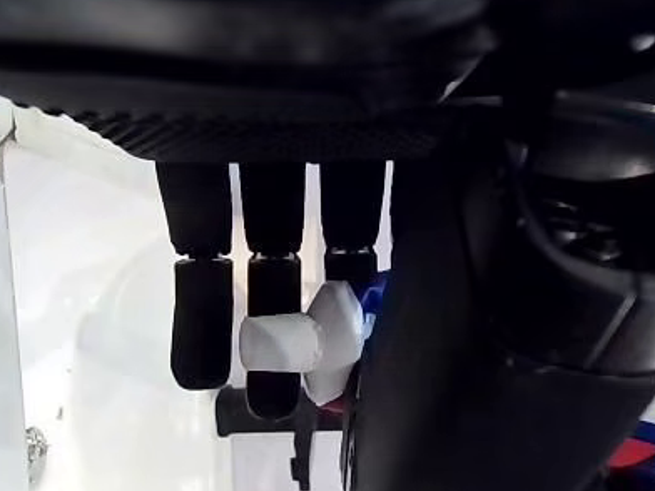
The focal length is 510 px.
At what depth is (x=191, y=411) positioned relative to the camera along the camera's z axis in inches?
20.61

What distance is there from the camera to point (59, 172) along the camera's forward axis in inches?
10.15

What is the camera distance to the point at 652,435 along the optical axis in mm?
117

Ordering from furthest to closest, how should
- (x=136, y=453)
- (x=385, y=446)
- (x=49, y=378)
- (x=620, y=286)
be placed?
(x=136, y=453) → (x=49, y=378) → (x=385, y=446) → (x=620, y=286)

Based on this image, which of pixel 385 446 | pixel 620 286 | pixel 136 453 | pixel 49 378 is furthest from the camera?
pixel 136 453

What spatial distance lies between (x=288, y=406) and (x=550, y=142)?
11.0 cm

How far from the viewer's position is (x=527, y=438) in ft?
0.19

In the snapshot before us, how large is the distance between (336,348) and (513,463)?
65 millimetres

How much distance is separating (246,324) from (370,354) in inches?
2.38

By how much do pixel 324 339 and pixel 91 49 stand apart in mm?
85

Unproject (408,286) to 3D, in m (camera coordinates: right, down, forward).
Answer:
(0.010, 0.006, 0.065)

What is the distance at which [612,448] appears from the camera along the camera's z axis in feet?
0.19

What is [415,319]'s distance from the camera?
6.3 cm

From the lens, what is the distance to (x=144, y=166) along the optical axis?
1.168 ft

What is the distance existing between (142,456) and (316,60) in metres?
0.56

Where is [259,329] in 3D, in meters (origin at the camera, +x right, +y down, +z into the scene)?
(-0.018, 0.022, 0.129)

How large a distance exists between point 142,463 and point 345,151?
54.2 cm

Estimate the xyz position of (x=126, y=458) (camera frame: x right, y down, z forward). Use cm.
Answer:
(-21.3, 22.5, 51.3)

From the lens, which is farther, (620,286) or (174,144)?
(174,144)

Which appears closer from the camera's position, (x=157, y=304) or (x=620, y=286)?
(x=620, y=286)

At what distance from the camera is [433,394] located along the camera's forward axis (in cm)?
5.9

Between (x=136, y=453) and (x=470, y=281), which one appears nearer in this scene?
(x=470, y=281)

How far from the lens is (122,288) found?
0.53 m
